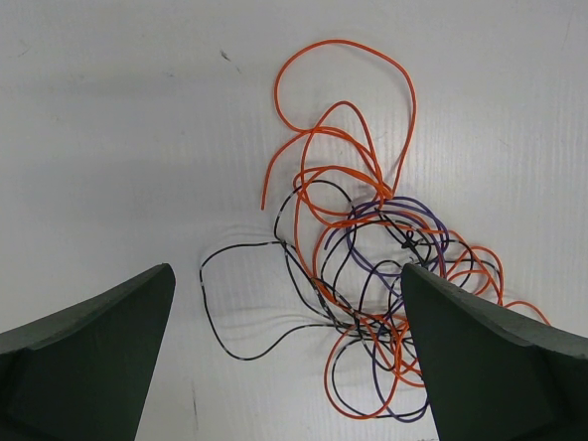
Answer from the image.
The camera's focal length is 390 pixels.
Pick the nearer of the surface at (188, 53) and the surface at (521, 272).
surface at (188, 53)

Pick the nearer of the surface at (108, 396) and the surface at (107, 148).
surface at (108, 396)

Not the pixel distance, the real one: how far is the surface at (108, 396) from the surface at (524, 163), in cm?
25.6

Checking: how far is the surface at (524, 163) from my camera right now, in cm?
24.3

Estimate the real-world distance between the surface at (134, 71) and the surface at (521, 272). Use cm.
27.6

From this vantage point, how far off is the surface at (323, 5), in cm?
22.1

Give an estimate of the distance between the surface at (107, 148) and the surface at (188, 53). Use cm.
7.4

